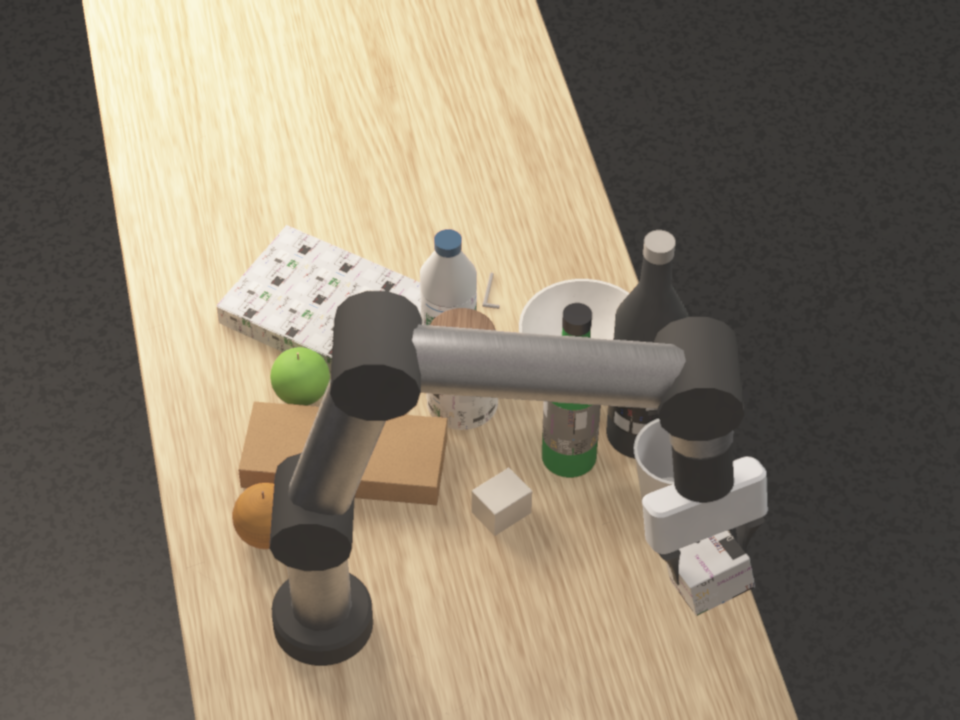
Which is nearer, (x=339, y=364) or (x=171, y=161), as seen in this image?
(x=339, y=364)

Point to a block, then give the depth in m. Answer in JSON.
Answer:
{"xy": [501, 501], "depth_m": 2.227}

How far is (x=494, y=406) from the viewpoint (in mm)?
2335

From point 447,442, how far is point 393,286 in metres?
0.21

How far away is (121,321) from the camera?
140.33 inches

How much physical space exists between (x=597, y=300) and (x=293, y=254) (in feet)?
1.16

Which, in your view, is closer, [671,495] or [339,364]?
[339,364]

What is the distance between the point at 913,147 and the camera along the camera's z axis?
384.0 centimetres

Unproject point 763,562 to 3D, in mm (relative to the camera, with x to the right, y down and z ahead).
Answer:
(429, 307, 3257)

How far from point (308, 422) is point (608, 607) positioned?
382 millimetres

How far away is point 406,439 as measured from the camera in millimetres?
2288

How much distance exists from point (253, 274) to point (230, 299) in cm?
4.5

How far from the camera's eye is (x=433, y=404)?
232.2 cm

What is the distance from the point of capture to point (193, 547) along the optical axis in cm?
223.6

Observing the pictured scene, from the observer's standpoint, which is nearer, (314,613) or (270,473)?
(314,613)

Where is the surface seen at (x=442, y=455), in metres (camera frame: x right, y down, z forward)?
(-0.040, 0.101, 2.283)

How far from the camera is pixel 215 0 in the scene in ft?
9.17

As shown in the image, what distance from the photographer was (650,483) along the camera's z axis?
2.20 meters
